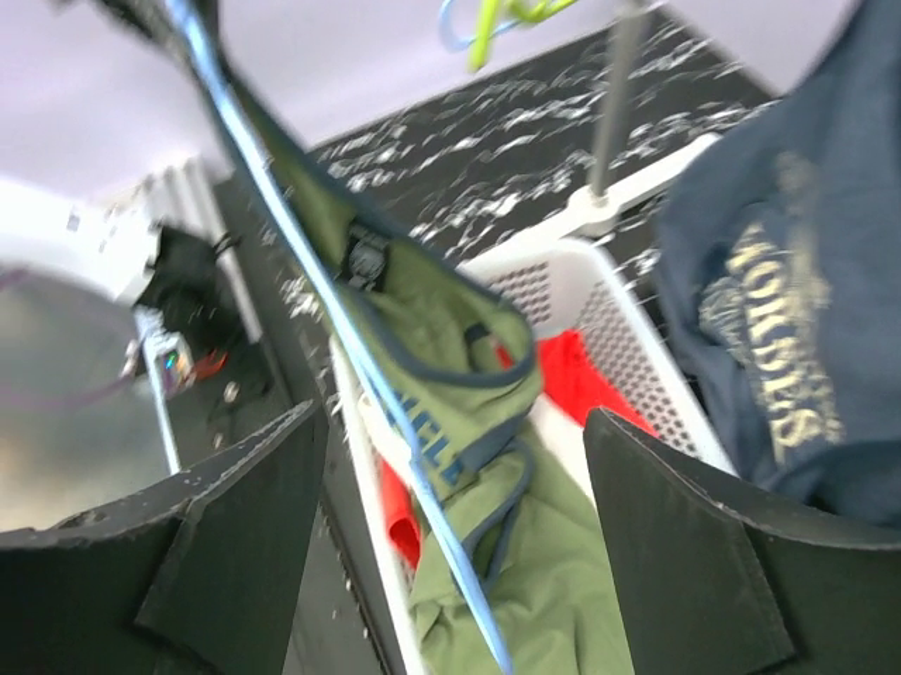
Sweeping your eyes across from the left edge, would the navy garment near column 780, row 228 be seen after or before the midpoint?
after

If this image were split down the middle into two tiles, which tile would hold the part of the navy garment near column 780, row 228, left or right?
right

